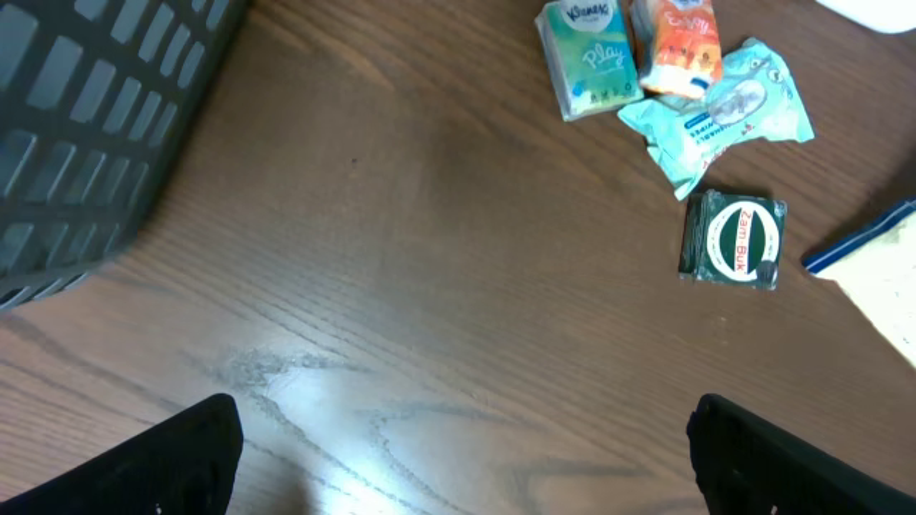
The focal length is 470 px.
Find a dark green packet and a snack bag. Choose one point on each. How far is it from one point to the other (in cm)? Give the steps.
Dark green packet: at (736, 222), depth: about 32.2 cm
Snack bag: at (676, 29), depth: about 28.8 cm
Gap in the image plane: about 13.1 cm
Depth gap = 32.2 - 28.8 = 3.4 cm
Total distance = sqrt(gap in the image plane^2 + depth gap^2) = sqrt(13.1^2 + 3.4^2) = 13.5 cm
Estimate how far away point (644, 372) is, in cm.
34.2
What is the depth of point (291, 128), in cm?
30.6
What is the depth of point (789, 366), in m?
0.356
